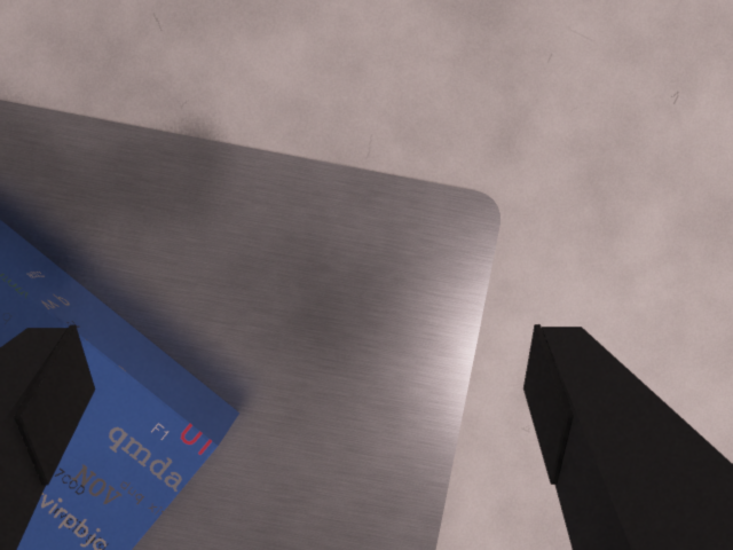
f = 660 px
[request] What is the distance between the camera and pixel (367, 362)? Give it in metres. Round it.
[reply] 0.30
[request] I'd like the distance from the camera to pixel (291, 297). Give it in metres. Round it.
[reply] 0.30
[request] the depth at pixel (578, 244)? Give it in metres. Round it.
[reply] 0.30
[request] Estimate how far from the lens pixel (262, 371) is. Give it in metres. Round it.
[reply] 0.30
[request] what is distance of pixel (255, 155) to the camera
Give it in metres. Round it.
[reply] 0.29
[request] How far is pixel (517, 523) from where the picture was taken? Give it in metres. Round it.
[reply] 0.31
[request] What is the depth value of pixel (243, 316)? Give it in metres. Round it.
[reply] 0.30
